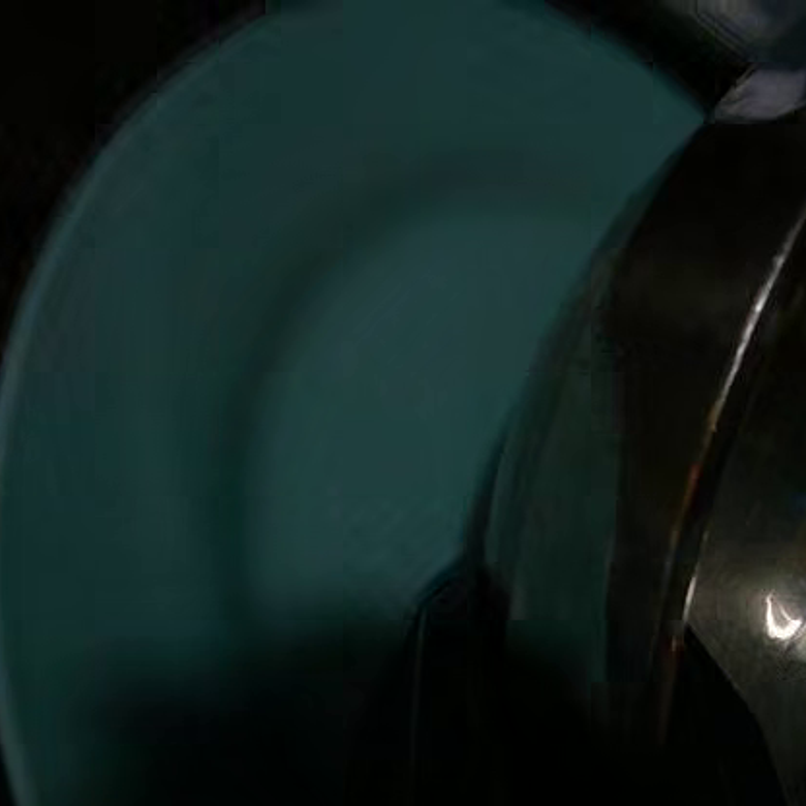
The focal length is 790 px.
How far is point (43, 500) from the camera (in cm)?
9.1
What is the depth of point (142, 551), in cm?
9.8
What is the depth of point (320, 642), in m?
0.113
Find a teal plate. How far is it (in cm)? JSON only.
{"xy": [305, 272], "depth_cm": 12.0}
